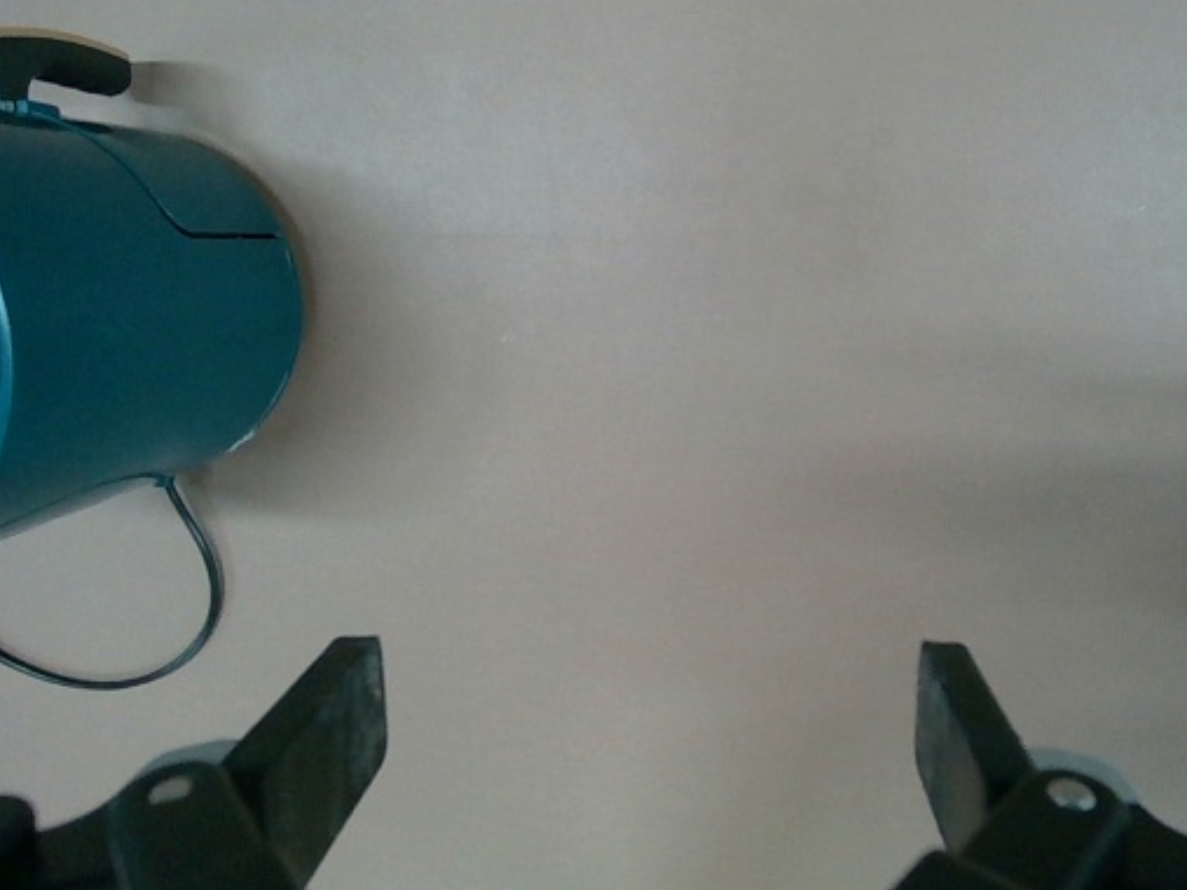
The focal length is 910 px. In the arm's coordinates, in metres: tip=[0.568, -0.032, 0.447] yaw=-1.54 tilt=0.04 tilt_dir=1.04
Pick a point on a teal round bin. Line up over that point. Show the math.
Teal round bin: at (115, 336)
Where the gripper would land: (714, 405)
Gap right in the picture ≈ -0.263 m
Gap up in the picture ≈ 0.061 m
Picture right, in the arm's axes = (cos(yaw), sin(yaw)) = (cos(-1.54), sin(-1.54)) = (0.031, -1.000)
Picture up, in the arm's axes = (-sin(yaw), cos(yaw)) = (1.000, 0.031)
Move = gap right × picture right + gap up × picture up = -0.263 × (0.031, -1.000) + 0.061 × (1.000, 0.031) = (0.053, 0.265) m
Goal = tip + move = (0.568, -0.032) + (0.053, 0.265) = (0.621, 0.233) m
Length of the move = √(0.053² + 0.265²) = 0.270 m
Lined up before the move (within 0.02 m)? 0.270 ≥ 0.02, so no
